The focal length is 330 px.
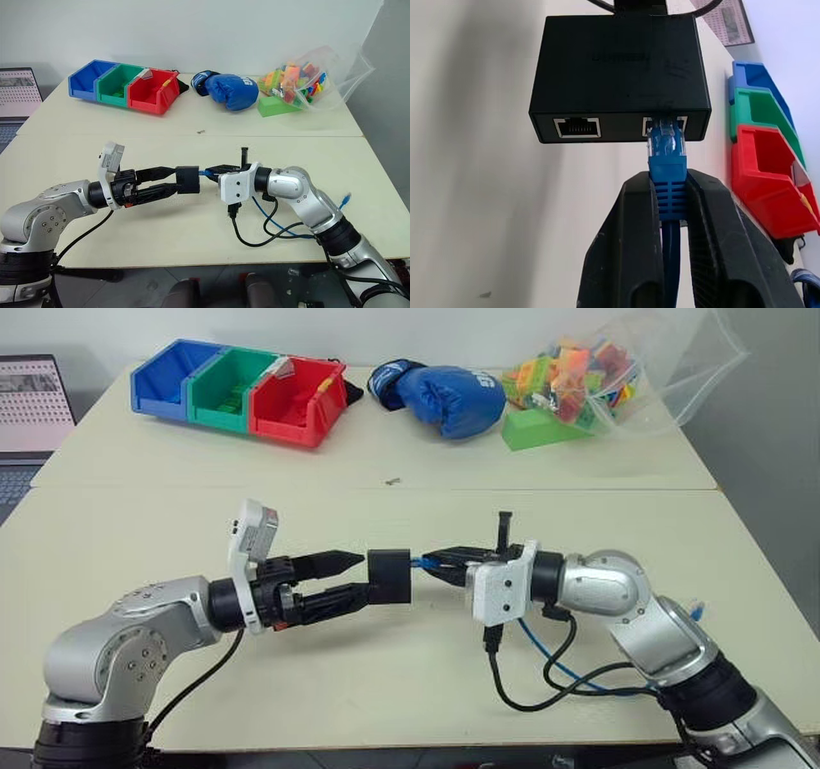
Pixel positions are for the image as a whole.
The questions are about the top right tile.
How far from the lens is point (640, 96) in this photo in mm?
119

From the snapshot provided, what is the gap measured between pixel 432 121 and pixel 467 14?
9.2 centimetres

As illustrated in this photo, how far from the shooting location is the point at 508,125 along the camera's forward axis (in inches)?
8.64

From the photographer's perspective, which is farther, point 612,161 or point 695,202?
point 612,161

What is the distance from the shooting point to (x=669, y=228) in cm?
9.0

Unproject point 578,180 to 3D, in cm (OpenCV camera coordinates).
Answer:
(-2.7, 2.0, 24.9)

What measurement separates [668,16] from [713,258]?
0.114 m

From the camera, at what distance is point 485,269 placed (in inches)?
6.84

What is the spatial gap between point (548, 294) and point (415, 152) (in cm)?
10.7

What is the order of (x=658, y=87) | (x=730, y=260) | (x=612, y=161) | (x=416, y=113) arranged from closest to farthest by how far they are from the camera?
(x=730, y=260) → (x=658, y=87) → (x=416, y=113) → (x=612, y=161)

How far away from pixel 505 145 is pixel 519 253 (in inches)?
2.66

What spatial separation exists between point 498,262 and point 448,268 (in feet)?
0.083

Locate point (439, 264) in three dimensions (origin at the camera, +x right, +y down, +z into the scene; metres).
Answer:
(-0.082, 0.052, 0.159)

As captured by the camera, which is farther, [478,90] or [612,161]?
[612,161]

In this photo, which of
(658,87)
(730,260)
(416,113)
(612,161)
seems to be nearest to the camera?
(730,260)

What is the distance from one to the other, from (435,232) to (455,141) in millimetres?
51

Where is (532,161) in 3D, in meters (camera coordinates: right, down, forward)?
(-0.055, 0.005, 0.223)

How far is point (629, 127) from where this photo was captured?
122mm

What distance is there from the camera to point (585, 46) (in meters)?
0.133

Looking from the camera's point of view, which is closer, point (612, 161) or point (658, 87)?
point (658, 87)

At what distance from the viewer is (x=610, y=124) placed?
120 mm

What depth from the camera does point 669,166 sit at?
0.095 meters

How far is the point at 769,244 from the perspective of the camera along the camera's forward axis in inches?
2.60
